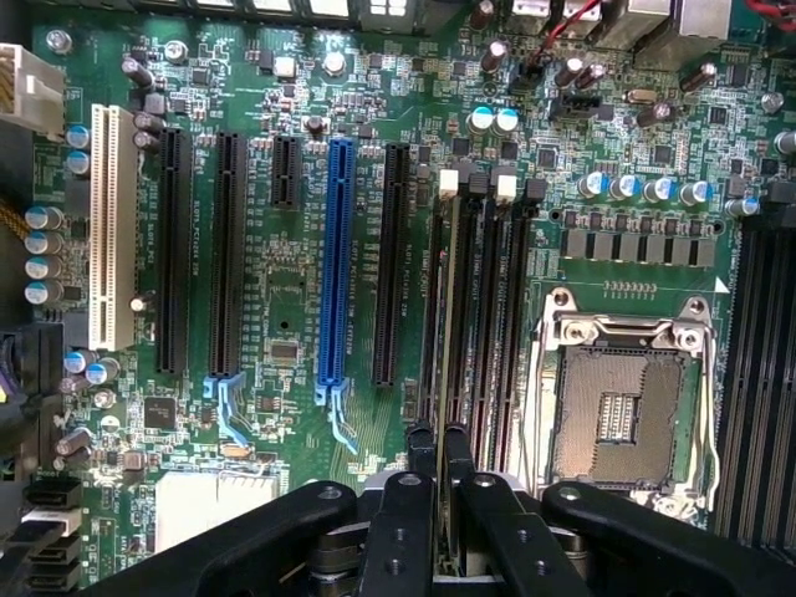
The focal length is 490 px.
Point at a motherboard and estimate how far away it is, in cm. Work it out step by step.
Position in the image: (311, 241)
Opposite edges: (26, 297), (733, 288)
Size in the image = sqrt((733 - 26)^2 + (297 - 288)^2) = 707 px
Actual size: about 27.2 cm
Distance from the camera = focal length * actual size / size in the image = 490 * 27.2 / 707 = 18.9 cm
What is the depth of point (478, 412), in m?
0.194
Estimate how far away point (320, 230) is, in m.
0.188
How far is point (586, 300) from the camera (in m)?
0.194
